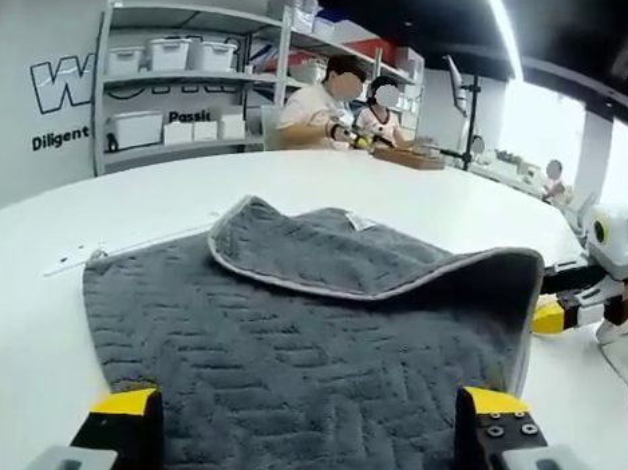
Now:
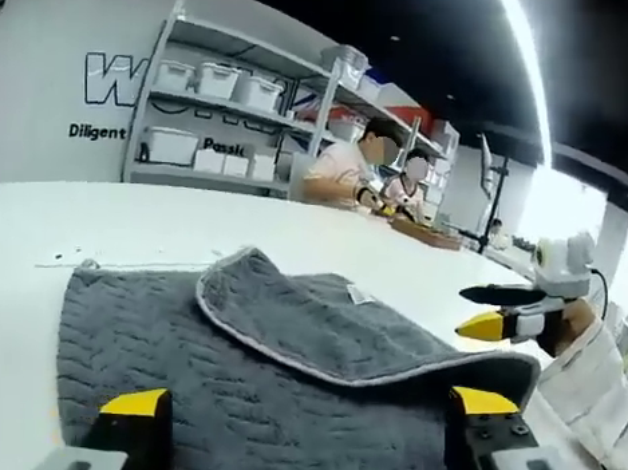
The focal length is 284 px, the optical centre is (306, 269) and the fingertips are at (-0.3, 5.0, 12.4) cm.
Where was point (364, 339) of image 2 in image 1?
[376, 258]
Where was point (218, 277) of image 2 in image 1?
[227, 230]
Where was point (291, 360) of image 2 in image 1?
[316, 289]
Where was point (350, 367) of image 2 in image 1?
[371, 284]
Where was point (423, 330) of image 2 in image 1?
[426, 243]
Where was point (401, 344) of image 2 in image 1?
[410, 256]
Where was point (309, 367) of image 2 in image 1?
[334, 291]
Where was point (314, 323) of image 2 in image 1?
[326, 252]
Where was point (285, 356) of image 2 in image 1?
[310, 286]
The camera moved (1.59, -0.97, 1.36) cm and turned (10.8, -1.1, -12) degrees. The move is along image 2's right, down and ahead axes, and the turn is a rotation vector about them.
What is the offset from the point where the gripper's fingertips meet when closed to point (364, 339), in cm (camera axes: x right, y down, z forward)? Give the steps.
Match in image 1: (376, 258)
Lens distortion: small
Without the rotation = (376, 258) rotated by (-10.8, 1.1, 12) degrees = (378, 327)
Disparity in x = 378 - 364 = 14 px
Pixels from centre = 378 - 306 = 72 px
Depth = (focal length * move right - pixels from centre * move ahead) / disparity = (284 * 1.59 - 72 * 1.36) / 14 = (451.56 - 97.92) / 14 = 353.64 / 14 = 25.3 cm
Right of the camera ≈ 5.4 cm
Down from the camera ≈ 6.5 cm
Offset = (right, down, depth) - fingertips = (5.4, 6.5, 25.3) - (-0.3, 5.0, 12.4) = (5.7, 1.5, 12.9) cm
Between the fingers? no
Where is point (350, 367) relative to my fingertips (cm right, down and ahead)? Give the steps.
Match in image 1: (371, 284)
Lens distortion: too large to triangulate
Depth ≈ 21.5 cm
Right of the camera ≈ 3.5 cm
Down from the camera ≈ 7.8 cm
Offset = (right, down, depth) - fingertips = (3.5, 7.8, 21.5) - (-0.3, 5.0, 12.4) = (3.8, 2.8, 9.1) cm
Between the fingers? no
